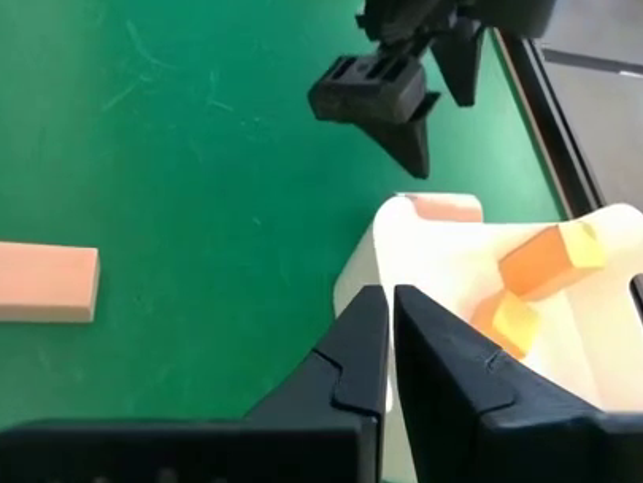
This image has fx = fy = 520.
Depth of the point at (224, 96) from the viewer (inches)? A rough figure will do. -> 14 in
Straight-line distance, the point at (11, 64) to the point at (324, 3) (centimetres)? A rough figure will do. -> 23 cm
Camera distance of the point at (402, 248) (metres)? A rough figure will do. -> 0.25 m
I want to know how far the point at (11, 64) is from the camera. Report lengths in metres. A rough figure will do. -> 0.31 m
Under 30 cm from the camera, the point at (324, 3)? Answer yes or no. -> No
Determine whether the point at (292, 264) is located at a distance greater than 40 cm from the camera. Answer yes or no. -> No
